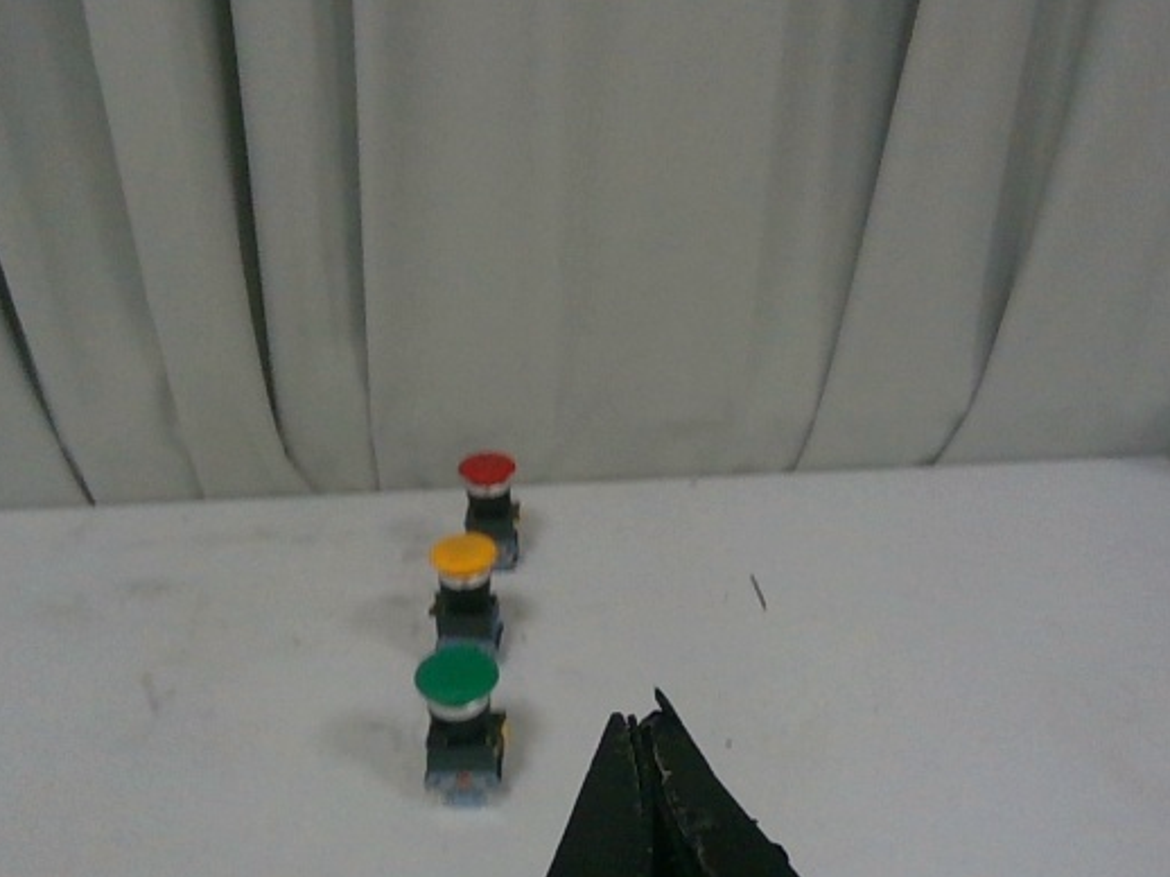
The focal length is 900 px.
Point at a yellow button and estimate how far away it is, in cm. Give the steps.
Pixel: (461, 557)
Edge pixels: (430, 557), (495, 557)
Apparent span = 495 - 430 = 65 px
True span ≈ 3.6 cm
Distance = focal length * true span / apparent span = 900 * 3.6 / 65 = 49.8 cm
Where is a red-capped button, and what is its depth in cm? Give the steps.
Pixel: (486, 471)
Edge pixels: (459, 470), (516, 470)
Apparent span = 516 - 459 = 57 px
True span ≈ 3.7 cm
Distance = focal length * true span / apparent span = 900 * 3.7 / 57 = 58.4 cm
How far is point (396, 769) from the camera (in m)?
0.455
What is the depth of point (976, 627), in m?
0.543
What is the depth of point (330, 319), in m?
0.619
